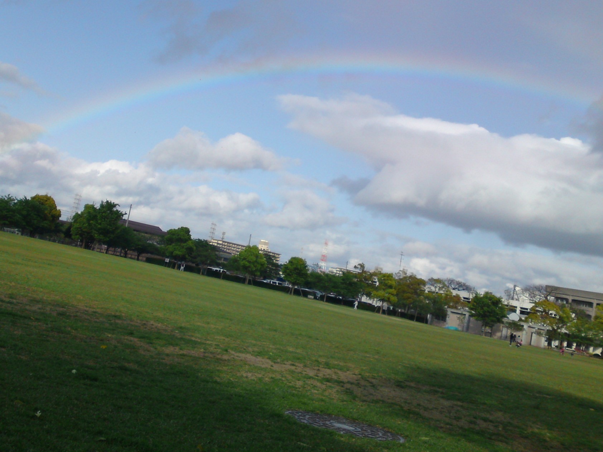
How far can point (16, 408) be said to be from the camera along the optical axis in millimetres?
6172

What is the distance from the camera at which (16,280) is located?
19.5 metres

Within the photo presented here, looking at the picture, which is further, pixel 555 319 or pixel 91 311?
pixel 555 319

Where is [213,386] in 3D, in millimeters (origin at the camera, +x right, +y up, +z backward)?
(-1829, -3332, -9719)

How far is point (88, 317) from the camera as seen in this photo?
1430cm

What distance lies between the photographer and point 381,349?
24.3 m

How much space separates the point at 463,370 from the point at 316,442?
1613 centimetres

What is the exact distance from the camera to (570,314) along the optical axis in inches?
2712

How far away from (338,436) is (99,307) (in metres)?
12.0

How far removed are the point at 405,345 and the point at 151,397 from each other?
78.7 feet

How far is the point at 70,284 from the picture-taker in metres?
22.1

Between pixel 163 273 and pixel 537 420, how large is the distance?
55443 millimetres

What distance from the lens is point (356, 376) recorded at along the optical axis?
14703mm

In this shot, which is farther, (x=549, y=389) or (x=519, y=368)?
(x=519, y=368)

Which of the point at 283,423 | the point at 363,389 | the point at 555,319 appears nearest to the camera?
the point at 283,423

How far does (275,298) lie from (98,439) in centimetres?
5774

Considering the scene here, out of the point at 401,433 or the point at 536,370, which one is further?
the point at 536,370

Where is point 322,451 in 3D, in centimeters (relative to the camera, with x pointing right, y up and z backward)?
(31, -344, -716)

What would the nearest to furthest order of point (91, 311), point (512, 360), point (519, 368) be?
point (91, 311) < point (519, 368) < point (512, 360)

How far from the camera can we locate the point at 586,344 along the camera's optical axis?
62.6 metres

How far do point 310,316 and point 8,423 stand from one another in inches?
1361

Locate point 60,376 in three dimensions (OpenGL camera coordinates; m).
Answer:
(-4.05, -2.53, -7.88)

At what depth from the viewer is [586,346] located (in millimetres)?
72188
